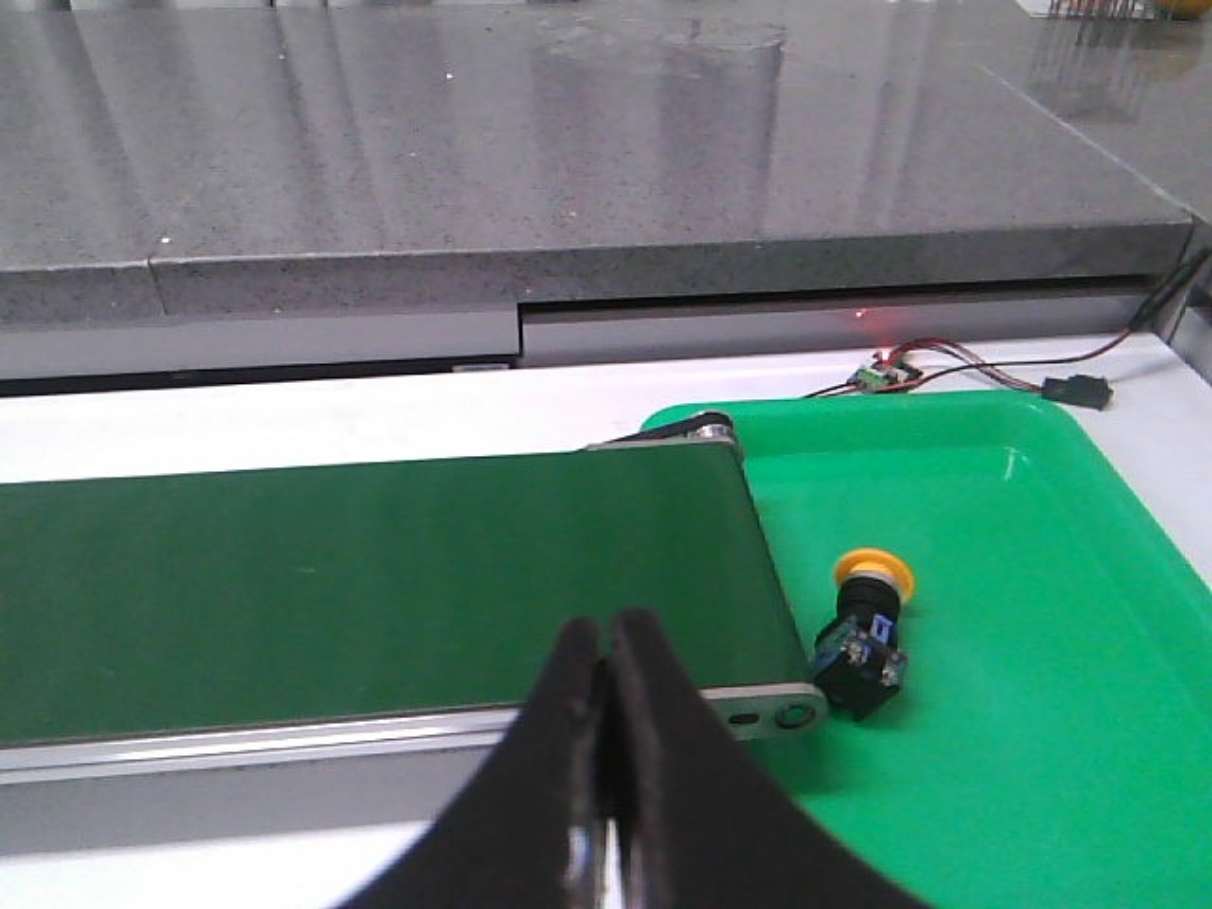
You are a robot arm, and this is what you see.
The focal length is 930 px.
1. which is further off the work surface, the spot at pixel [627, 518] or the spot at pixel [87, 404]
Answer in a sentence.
It's the spot at pixel [627, 518].
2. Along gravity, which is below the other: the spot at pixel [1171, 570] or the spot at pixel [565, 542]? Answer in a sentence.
It's the spot at pixel [1171, 570].
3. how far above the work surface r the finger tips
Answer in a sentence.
I'd estimate 272mm.
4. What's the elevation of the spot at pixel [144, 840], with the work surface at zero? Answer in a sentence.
Its height is 0mm.
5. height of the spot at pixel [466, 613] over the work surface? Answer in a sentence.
It's 69mm up.
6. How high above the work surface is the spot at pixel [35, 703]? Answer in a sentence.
It's 71mm up.
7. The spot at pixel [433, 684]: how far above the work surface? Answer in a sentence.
Its height is 69mm.
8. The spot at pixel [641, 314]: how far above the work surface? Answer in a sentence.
It's 27mm up.
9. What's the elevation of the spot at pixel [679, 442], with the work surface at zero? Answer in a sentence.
It's 68mm up.
